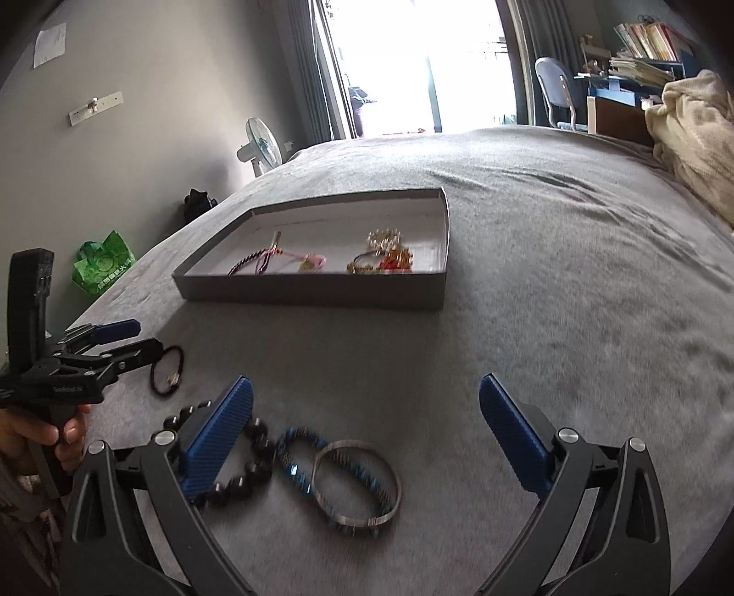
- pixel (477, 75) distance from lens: 1.76 m
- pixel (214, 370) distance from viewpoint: 0.19 m
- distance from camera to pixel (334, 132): 2.27 m
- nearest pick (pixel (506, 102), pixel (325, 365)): Pixel (325, 365)
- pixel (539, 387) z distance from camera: 0.14 m
